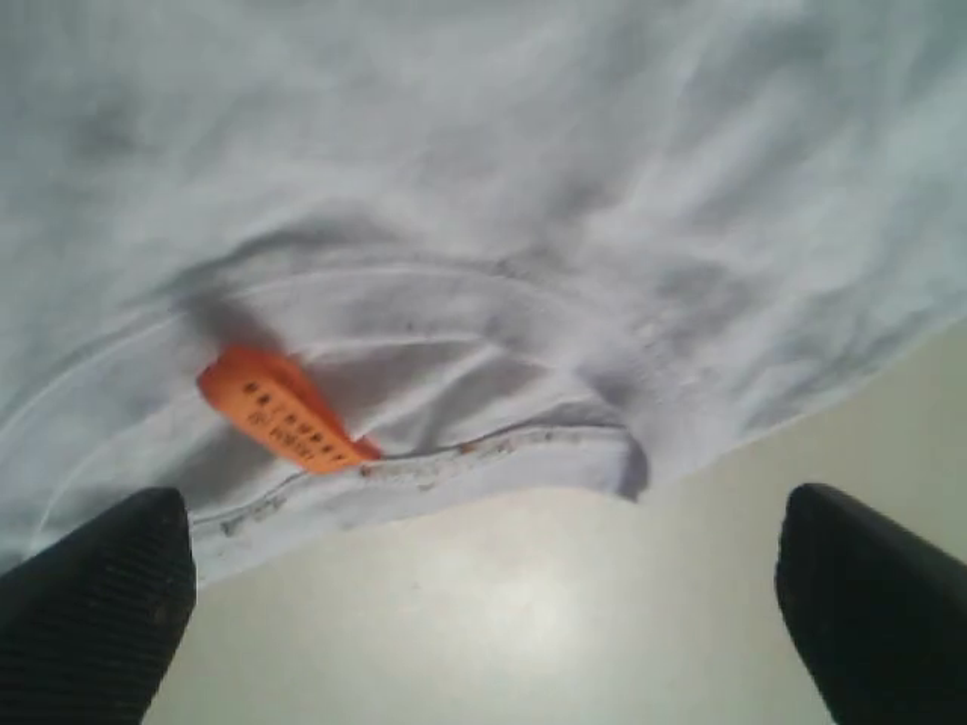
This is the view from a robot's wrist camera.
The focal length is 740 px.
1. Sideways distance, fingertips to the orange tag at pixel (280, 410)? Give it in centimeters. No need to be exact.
left 5 centimetres
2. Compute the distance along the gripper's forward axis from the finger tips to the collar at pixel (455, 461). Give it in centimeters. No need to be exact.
approx. 7 centimetres
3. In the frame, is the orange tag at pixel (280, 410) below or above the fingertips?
above
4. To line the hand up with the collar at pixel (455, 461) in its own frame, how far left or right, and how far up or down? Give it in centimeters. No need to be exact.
left 1 centimetre, down 3 centimetres
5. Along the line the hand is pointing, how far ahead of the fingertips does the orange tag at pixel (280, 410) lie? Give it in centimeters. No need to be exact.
approx. 5 centimetres
